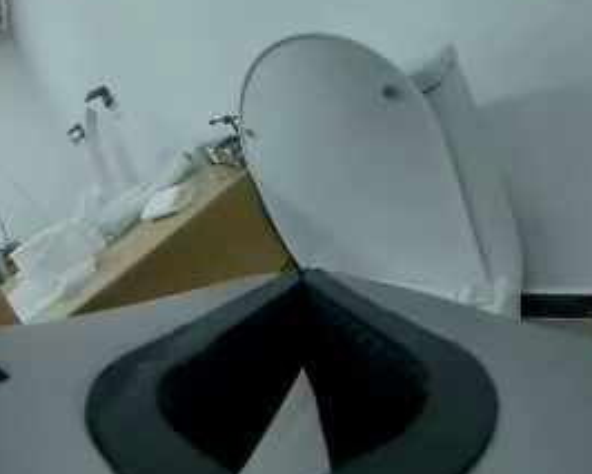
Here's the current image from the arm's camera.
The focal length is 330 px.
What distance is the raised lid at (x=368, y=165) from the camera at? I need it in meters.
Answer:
Seen from the camera, the raised lid at (x=368, y=165) lies at a depth of 0.411 m.
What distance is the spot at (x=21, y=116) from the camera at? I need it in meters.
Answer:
Seen from the camera, the spot at (x=21, y=116) lies at a depth of 2.652 m.
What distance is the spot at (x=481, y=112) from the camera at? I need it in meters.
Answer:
Seen from the camera, the spot at (x=481, y=112) lies at a depth of 0.491 m.
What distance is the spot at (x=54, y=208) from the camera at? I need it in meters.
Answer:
Seen from the camera, the spot at (x=54, y=208) lies at a depth of 2.995 m.
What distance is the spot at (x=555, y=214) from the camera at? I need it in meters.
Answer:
Seen from the camera, the spot at (x=555, y=214) lies at a depth of 0.546 m.
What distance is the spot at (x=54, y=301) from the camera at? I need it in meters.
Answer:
Seen from the camera, the spot at (x=54, y=301) lies at a depth of 0.515 m.
